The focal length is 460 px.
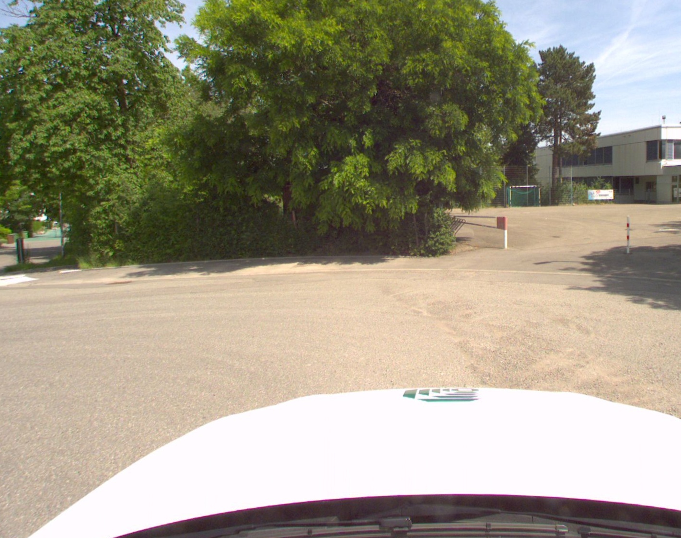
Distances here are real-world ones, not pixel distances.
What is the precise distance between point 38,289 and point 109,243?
392cm

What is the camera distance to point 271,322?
7372mm

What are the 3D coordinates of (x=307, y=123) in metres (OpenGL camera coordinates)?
(-0.79, 3.72, -12.13)

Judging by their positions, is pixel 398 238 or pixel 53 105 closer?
pixel 398 238

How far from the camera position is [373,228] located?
1438 cm

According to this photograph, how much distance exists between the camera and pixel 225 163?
1498 cm

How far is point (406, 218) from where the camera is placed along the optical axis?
569 inches

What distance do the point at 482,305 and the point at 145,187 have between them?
44.4 feet

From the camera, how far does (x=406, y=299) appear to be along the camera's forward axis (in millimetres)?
8465

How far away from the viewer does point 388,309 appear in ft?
25.4

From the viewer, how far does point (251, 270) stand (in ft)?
45.3

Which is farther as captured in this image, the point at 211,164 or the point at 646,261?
the point at 211,164

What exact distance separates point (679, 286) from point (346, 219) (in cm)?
911

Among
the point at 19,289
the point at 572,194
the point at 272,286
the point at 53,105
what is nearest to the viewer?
the point at 272,286

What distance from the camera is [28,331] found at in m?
8.07

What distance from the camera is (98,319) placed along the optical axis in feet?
28.9

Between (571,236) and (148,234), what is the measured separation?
47.5ft

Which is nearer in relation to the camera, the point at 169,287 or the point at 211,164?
the point at 169,287

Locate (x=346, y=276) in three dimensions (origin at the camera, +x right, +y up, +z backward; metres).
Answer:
(0.24, -0.17, -11.80)

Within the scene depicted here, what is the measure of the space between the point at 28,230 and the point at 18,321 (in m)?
89.4

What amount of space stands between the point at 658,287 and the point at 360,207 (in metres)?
8.89

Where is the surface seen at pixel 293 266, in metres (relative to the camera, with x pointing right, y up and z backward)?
(-1.23, 0.10, -14.07)

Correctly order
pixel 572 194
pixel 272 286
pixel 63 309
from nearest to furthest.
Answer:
pixel 63 309 → pixel 272 286 → pixel 572 194
